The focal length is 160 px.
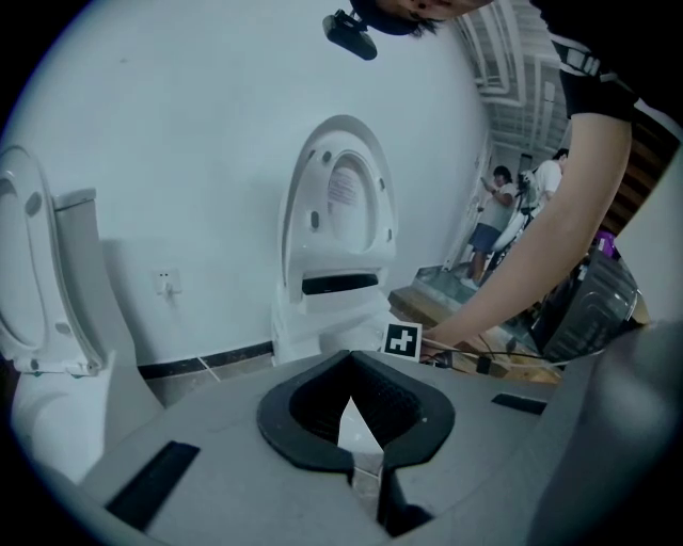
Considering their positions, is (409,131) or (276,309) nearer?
(276,309)

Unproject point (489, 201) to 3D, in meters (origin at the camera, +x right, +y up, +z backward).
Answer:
(2.871, 1.433, -2.431)

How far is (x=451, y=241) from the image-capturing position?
1.814 m

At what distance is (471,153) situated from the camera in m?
1.217

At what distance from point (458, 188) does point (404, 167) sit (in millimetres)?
1018

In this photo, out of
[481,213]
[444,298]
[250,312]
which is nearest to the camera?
[250,312]

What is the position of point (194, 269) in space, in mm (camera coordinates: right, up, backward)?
(-457, 10, -385)

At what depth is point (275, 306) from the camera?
44.9 centimetres

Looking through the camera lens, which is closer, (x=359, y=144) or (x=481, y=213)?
(x=359, y=144)

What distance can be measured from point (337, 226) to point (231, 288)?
422mm

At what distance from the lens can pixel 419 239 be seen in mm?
1209

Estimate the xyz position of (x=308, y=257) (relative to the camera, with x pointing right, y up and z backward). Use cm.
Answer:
(-8.4, 3.5, -36.7)

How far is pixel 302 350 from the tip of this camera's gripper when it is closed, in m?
0.305

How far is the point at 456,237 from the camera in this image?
188.0 cm

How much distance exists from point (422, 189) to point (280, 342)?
44.64 inches

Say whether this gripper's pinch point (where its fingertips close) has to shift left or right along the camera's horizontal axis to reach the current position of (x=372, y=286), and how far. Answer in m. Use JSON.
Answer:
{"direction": "right", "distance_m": 0.091}

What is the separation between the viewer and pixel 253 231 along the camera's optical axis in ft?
1.513

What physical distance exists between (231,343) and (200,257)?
1.312 feet

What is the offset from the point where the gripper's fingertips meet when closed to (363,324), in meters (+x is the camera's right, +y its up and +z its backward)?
(0.060, -0.145, -0.482)

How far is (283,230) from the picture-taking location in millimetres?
333

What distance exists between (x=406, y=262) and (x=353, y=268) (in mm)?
871

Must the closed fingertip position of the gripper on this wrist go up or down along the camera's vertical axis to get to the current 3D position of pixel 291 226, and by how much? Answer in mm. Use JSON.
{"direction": "up", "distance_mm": 152}

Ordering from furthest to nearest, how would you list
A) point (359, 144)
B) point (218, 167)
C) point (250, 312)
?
point (250, 312) → point (359, 144) → point (218, 167)

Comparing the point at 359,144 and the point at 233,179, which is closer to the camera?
the point at 233,179

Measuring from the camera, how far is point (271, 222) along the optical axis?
485mm

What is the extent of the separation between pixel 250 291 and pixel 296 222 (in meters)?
0.366

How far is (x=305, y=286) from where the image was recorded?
41.3cm
